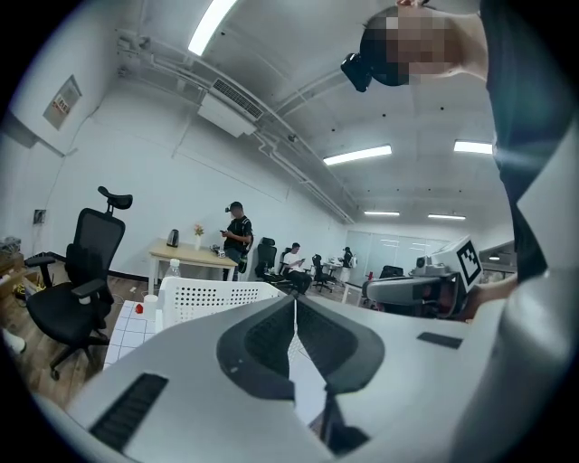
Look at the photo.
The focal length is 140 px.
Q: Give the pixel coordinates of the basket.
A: (218, 294)
